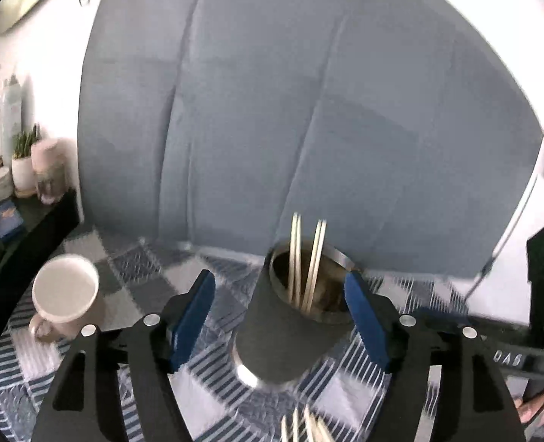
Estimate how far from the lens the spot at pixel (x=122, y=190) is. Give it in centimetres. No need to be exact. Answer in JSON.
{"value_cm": 34}

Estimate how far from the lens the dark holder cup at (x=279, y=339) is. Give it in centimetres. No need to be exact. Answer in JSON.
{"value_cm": 19}

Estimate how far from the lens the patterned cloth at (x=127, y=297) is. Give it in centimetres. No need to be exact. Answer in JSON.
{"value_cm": 28}

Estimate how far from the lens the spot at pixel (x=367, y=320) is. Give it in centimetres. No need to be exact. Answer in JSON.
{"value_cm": 9}

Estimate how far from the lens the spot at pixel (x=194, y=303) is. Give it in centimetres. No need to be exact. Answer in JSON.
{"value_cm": 9}

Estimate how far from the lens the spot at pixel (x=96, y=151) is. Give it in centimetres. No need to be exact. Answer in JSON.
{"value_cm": 30}

